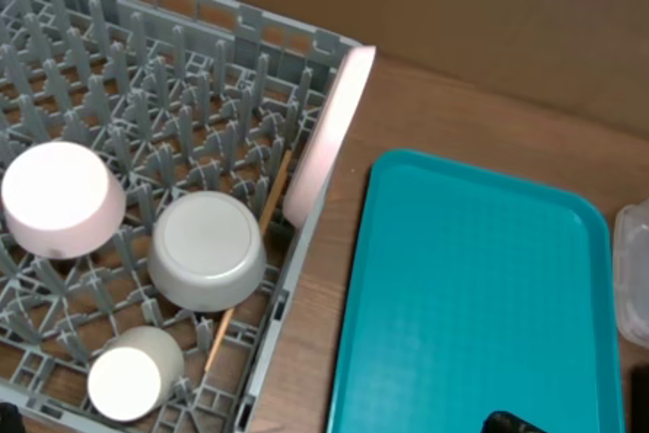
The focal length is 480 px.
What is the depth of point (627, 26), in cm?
55.0
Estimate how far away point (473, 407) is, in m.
0.491
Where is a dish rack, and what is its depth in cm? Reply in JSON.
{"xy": [183, 85], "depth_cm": 60.1}
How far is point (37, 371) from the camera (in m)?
0.441
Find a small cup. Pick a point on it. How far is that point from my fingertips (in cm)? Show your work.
Where the fingertips would meet: at (250, 432), depth: about 9.5 cm
Small cup: at (204, 252), depth: about 42.7 cm
Ahead = object depth - fingertip depth = 42.7 - 9.5 = 33.2 cm
Right of the fingertips: about -4.4 cm
Down from the fingertips: about -4.4 cm
Total distance = sqrt(ahead^2 + right^2 + down^2) = sqrt(33.2^2 + (-4.4)^2 + (-4.4)^2) = 33.8 cm
